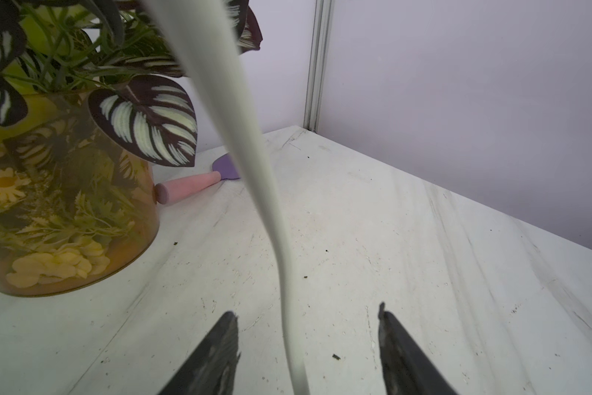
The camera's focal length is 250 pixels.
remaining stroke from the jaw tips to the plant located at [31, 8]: 72 mm
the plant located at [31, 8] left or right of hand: left
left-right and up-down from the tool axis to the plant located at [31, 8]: left by 126 mm, up by 103 mm
